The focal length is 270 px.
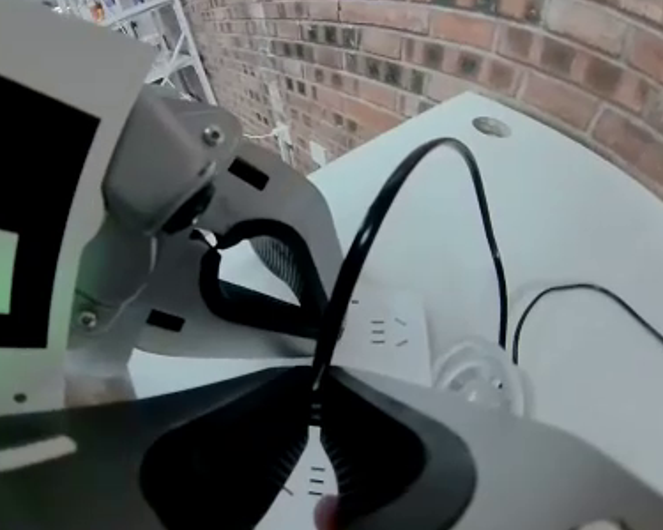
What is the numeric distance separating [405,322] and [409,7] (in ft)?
1.759

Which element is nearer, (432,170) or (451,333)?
(451,333)

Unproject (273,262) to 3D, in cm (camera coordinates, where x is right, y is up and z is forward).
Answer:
(-3.4, 0.1, 15.4)

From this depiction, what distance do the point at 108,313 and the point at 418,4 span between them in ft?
1.921

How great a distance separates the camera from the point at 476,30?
30.1 cm

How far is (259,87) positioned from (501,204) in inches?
44.09

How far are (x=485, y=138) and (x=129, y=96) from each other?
38.8cm

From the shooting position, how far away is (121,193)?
61 mm

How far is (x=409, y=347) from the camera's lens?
0.524 feet

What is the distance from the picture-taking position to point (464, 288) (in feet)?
0.674

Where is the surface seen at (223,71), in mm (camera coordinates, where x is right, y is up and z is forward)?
(-575, 1025, 1144)

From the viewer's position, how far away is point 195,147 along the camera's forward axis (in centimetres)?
6.6

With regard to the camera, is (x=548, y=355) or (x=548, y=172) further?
(x=548, y=172)

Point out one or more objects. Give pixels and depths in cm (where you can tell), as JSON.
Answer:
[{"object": "cord", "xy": [485, 209]}, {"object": "strip", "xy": [386, 327], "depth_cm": 16.7}]

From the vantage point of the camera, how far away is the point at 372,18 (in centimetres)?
41.5

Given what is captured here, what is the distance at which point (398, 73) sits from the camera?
46.9cm

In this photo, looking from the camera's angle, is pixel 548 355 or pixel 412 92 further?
pixel 412 92

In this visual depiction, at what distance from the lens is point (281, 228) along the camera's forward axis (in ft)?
0.395
